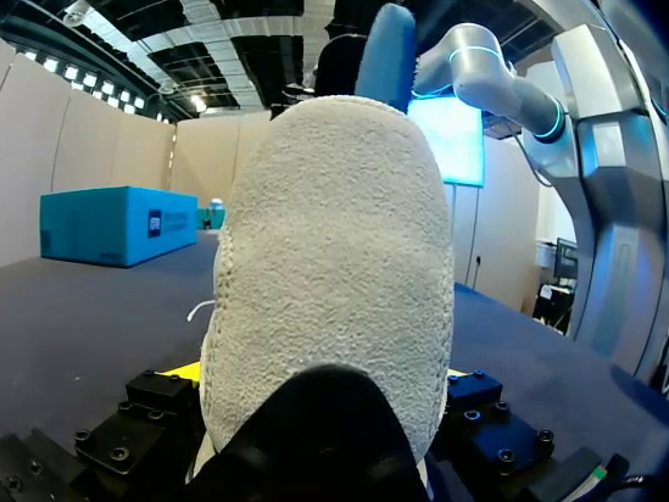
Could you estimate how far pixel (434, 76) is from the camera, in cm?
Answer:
41.6 cm.
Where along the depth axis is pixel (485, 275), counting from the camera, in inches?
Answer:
89.1 in.
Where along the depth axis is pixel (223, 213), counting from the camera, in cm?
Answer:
179.5 cm.
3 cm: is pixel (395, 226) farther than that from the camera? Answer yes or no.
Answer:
Yes.
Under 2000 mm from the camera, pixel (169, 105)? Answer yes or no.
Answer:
No.
